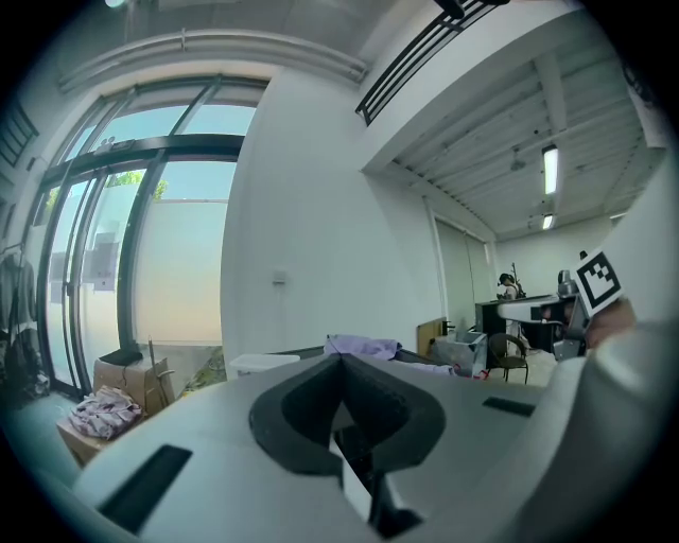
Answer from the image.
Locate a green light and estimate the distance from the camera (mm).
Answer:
I don't see any green light in this image.
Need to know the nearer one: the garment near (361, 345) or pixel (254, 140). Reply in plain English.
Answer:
The garment near (361, 345) is nearer.
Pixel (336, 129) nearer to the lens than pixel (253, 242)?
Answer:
no
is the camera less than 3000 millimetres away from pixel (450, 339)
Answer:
yes
